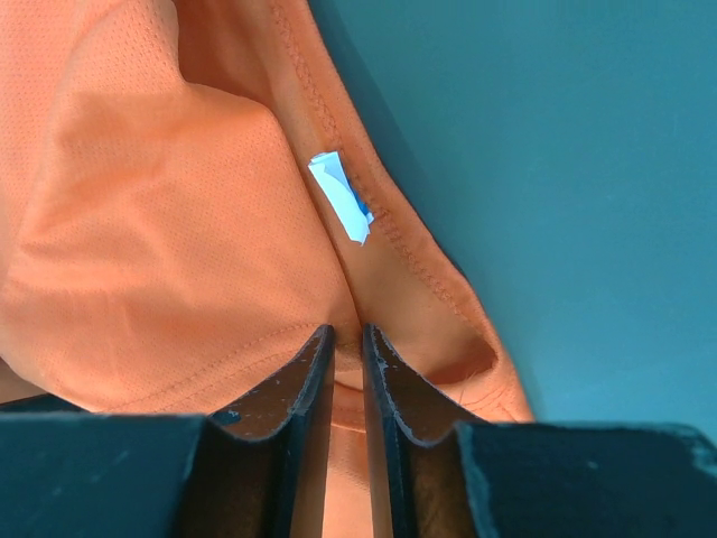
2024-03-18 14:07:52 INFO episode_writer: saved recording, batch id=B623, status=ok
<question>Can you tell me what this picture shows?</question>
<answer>Two dark gripper fingers reach in over a crumpled orange cloth with stitched edges and a small pale blue-white tag, next to a plain teal surface.</answer>
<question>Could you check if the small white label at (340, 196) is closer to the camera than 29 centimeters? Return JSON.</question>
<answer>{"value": true}</answer>
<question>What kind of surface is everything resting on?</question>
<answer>It looks like a smooth, plain teal surface.</answer>
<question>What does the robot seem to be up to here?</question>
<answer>It seems to be handling a piece of fabric, perhaps to grasp or fold it.</answer>
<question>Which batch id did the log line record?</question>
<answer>The log line recorded batch id B623.</answer>
